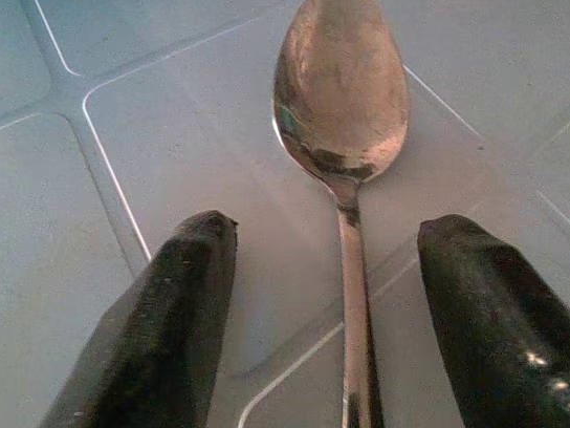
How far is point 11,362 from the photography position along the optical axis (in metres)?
0.09

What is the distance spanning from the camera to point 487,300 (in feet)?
0.22

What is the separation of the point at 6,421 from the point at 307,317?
0.214 ft

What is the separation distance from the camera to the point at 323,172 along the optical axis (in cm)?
12.3

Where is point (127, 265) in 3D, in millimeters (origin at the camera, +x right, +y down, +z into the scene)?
(-39, 13, 104)

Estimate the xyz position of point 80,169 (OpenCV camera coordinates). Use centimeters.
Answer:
(-5.8, -1.3, 12.0)

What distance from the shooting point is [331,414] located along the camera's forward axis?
0.296 feet

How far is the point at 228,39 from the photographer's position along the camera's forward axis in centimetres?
15.6

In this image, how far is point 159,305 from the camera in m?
0.06

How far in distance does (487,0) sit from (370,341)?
0.17 m

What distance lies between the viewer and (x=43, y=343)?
9.4cm

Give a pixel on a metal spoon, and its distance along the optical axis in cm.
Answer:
(342,95), 12.5 cm

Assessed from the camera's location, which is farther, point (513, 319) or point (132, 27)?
point (132, 27)

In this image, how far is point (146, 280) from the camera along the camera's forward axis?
0.07 meters

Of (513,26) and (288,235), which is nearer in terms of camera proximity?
(288,235)

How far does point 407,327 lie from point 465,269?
0.03 meters

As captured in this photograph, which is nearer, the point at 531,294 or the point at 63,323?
the point at 531,294
